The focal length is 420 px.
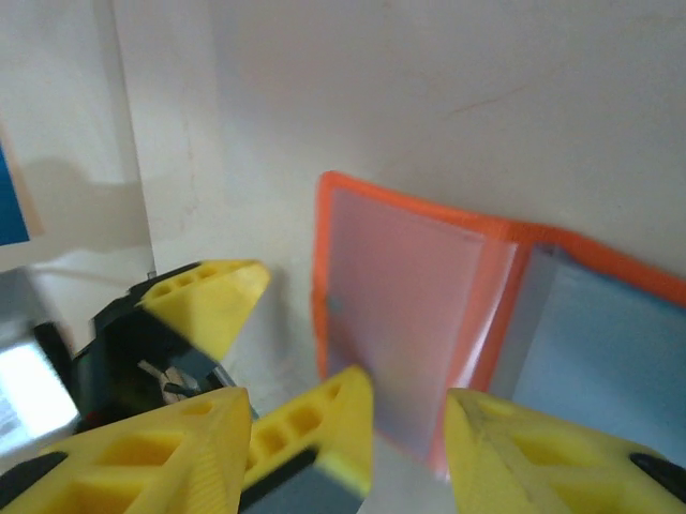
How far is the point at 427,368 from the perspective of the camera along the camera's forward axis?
0.141m

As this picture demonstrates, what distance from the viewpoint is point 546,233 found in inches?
4.34

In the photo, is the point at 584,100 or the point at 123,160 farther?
the point at 123,160

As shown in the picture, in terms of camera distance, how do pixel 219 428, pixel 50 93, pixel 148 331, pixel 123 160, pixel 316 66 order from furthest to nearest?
pixel 123 160 → pixel 50 93 → pixel 148 331 → pixel 316 66 → pixel 219 428

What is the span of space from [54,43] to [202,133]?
0.293m

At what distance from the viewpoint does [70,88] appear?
475 millimetres

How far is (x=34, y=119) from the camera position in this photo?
466 millimetres

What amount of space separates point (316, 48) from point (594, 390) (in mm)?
156

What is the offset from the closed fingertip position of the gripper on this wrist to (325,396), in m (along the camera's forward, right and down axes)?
(0.049, -0.007, 0.014)

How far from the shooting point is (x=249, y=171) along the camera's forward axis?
0.832 feet

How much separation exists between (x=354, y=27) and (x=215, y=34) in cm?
13.5

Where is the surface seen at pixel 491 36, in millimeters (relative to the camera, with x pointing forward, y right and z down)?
(111, 40, -59)

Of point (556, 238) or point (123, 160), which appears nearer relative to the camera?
point (556, 238)

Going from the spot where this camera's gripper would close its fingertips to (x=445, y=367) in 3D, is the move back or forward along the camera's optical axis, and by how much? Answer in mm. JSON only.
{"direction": "forward", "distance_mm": 43}

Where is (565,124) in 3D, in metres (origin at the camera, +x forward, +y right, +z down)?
(0.101, 0.054, -0.032)

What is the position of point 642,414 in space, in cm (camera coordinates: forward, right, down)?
(9.9, 7.2, 3.8)

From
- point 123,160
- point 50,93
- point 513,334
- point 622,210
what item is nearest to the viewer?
point 622,210

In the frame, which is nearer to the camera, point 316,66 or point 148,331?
point 316,66

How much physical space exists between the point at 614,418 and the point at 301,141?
0.523 ft

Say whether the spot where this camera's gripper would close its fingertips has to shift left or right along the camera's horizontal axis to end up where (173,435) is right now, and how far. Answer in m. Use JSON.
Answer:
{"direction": "left", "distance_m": 0.030}

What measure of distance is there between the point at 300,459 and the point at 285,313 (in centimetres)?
13.9

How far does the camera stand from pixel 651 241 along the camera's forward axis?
9.2 centimetres

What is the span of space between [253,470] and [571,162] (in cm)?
12.0

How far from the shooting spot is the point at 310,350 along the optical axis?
242 mm

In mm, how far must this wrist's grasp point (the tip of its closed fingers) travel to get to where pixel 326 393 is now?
53

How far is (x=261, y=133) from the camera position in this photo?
0.230 meters

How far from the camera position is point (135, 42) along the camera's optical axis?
15.66 inches
